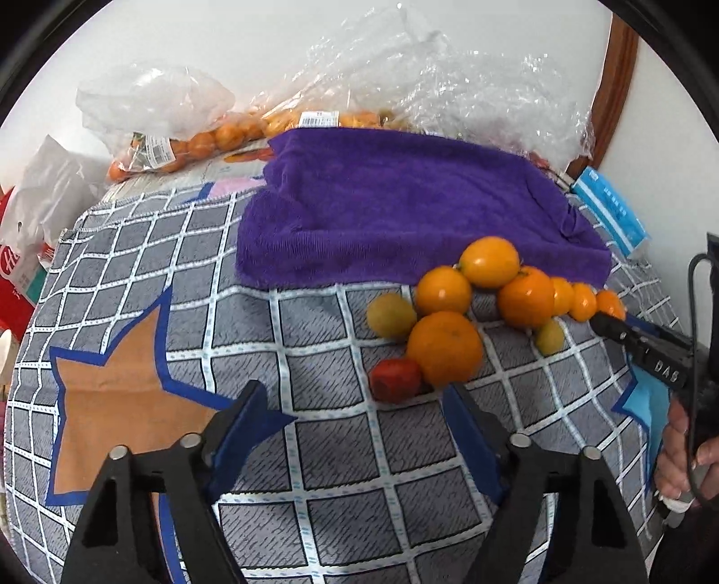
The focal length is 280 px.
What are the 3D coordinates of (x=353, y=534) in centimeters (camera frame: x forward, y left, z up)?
(9.1, 0.0, -9.6)

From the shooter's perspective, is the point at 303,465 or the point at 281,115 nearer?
the point at 303,465

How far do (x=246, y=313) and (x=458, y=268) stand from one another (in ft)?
0.418

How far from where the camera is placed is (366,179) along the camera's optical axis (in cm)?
25.5

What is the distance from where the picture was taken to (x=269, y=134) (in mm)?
309

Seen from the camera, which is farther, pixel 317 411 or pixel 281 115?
pixel 281 115

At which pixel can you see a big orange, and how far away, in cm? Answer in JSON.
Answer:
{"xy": [443, 348], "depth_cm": 12.9}

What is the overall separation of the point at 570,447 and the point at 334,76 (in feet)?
1.496

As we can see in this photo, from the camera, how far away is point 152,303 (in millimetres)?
153

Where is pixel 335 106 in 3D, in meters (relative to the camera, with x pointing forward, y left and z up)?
(0.300, 0.026, 0.280)

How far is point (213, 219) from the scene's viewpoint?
207 millimetres

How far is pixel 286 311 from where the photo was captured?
0.163 m

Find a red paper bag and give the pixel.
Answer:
(10,289)

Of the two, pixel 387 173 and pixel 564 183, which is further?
pixel 564 183

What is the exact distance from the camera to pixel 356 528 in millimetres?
93

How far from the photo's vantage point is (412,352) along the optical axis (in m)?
0.136

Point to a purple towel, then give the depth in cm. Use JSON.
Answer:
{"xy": [405, 206], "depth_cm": 23.1}

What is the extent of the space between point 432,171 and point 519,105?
0.599 ft

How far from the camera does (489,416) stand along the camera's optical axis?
0.261 feet

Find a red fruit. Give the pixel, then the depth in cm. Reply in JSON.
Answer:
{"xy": [394, 379], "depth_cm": 12.6}

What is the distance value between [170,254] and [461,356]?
21.6 centimetres
